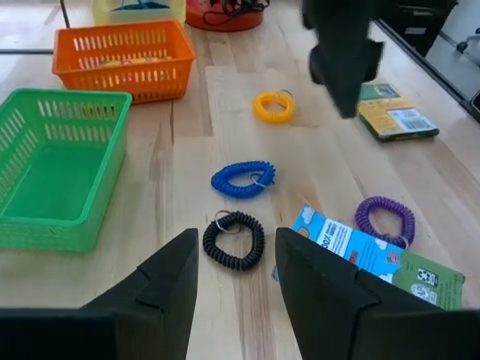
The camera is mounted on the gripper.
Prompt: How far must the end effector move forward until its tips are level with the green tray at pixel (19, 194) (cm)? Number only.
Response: 16.8

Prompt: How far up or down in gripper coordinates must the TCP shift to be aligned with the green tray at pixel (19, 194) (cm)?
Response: down: 5.2

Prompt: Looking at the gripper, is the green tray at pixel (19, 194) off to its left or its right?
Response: left

